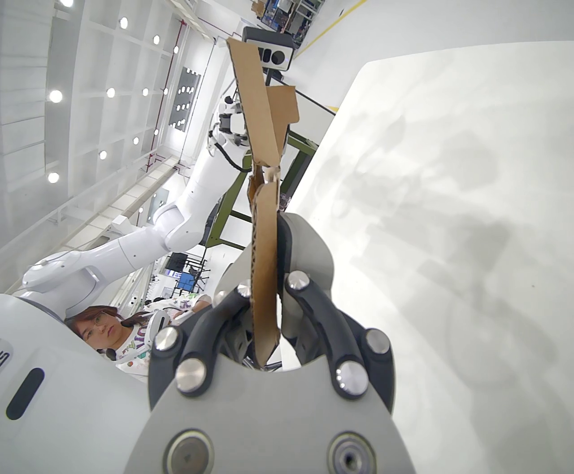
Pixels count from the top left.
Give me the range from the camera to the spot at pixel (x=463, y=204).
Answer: 0.21 m.
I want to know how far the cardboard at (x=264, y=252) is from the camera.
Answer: 0.09 m.
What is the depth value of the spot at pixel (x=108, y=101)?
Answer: 4.12 m.
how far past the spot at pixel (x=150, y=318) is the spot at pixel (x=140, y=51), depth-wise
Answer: 3.45 m.
